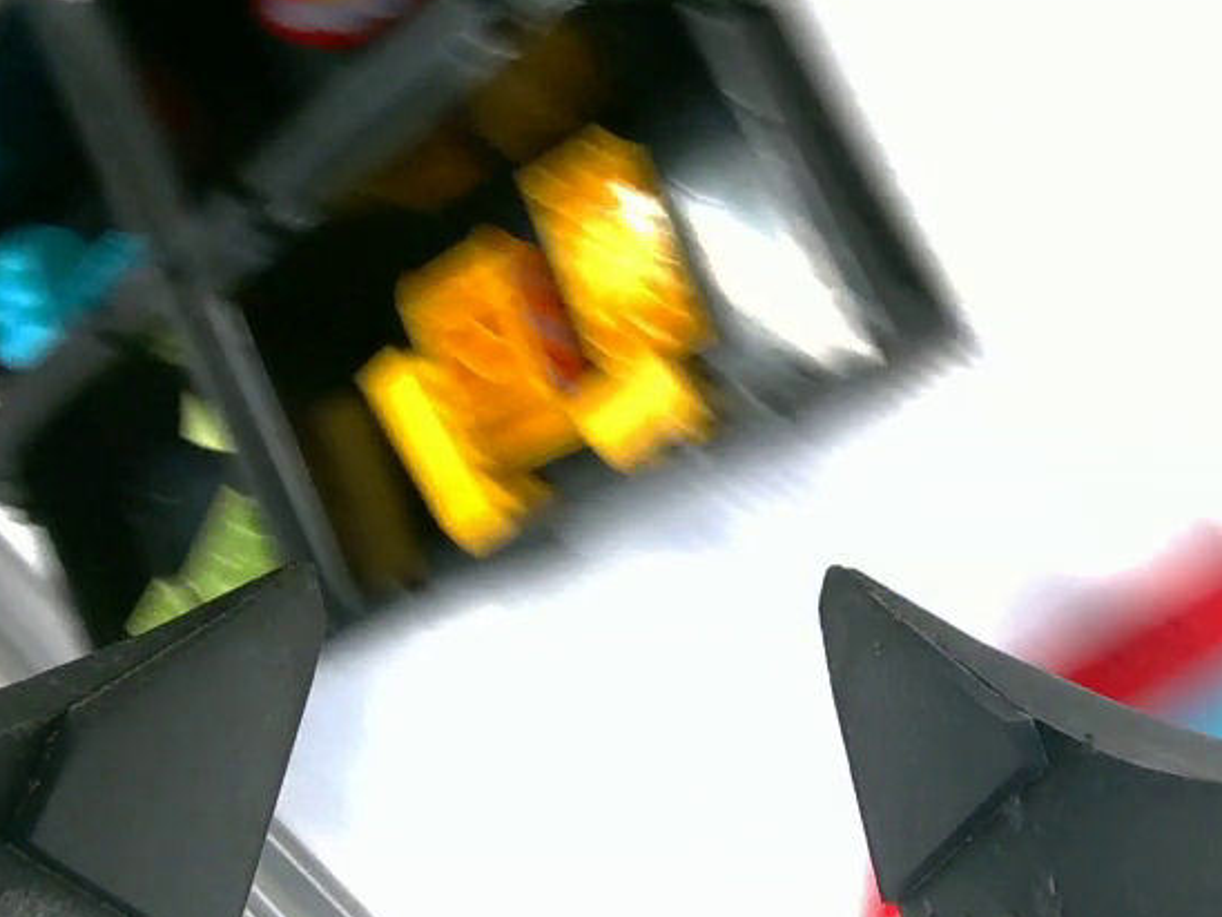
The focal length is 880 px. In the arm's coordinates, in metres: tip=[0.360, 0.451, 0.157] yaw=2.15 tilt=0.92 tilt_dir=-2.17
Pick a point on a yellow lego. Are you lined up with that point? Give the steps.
Yellow lego: at (594, 192)
Where the gripper would land if lowered straight down: (778, 522)
Gap right in the image: about -0.049 m
Gap up in the image: about 0.097 m
Image right, in the arm's axes = (cos(yaw), sin(yaw)) = (cos(2.15), sin(2.15)) = (-0.547, 0.837)
Image up, in the arm's axes = (-sin(yaw), cos(yaw)) = (-0.837, -0.547)
Move = gap right * image right + gap up * image up = -0.049 * (-0.547, 0.837) + 0.097 * (-0.837, -0.547) = (-0.054, -0.094) m
New position = tip + move = (0.360, 0.451) + (-0.054, -0.094) = (0.306, 0.357) m
Length of the move = sqrt((-0.054)^2 + (-0.094)^2) = 0.108 m
Lined up (within 0.02 m)? 0.108 >= 0.02, so no
